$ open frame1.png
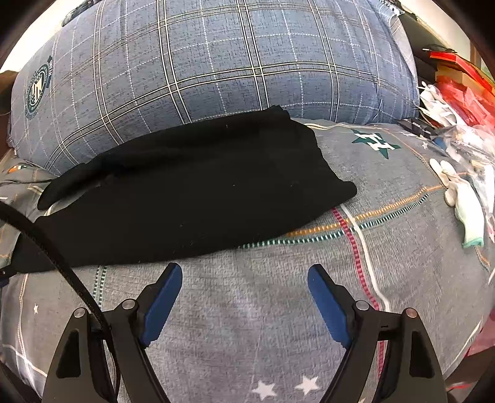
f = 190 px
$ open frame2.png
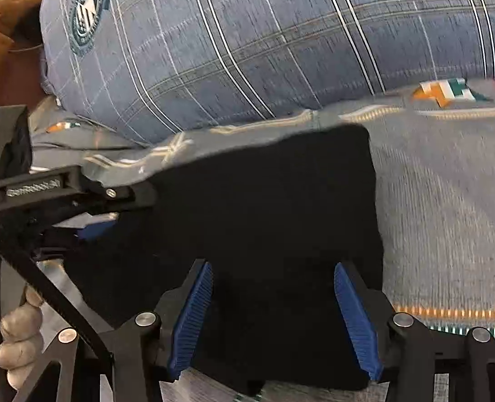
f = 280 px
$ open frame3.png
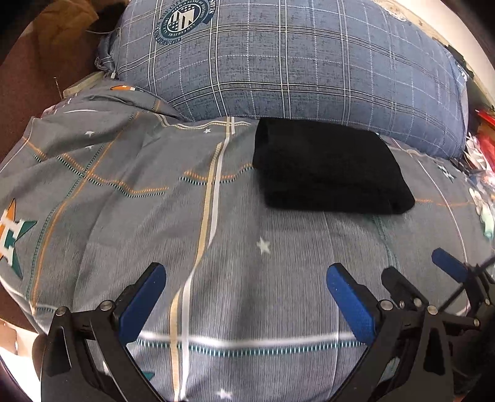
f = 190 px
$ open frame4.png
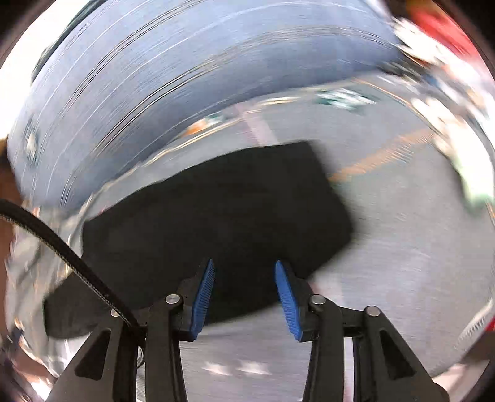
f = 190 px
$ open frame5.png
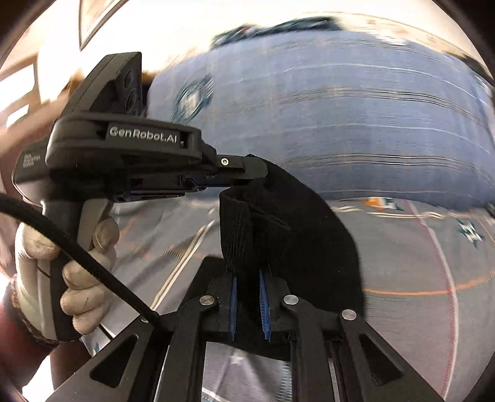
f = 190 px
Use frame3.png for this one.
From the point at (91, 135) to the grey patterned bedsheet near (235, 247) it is 11 in.
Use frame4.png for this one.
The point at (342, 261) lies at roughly 5 in from the camera.
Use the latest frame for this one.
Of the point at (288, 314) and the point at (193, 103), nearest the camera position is the point at (288, 314).
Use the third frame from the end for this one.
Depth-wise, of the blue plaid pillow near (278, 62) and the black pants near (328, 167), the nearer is the black pants.
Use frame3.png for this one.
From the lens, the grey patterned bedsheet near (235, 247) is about 7 in away.
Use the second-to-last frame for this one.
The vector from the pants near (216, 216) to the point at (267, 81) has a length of 11 in.
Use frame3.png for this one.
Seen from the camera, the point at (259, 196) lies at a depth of 9 in.
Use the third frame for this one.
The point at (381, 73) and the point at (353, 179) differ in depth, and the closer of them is the point at (353, 179).
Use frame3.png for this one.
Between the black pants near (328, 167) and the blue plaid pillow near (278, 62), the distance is 13 in.
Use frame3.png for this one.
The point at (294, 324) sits 6 in from the camera.
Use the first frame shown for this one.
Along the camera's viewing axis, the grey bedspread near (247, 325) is 4 in out.
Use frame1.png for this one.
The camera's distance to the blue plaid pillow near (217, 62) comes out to 10 in.
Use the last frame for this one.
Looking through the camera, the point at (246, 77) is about 15 in away.
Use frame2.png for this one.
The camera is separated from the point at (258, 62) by 12 in.
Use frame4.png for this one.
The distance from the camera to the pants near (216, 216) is 7 in.
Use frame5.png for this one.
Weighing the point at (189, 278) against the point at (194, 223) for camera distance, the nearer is the point at (189, 278).
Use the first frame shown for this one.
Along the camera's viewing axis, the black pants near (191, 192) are 7 in out.
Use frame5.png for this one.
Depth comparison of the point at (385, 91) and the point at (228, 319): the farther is the point at (385, 91).
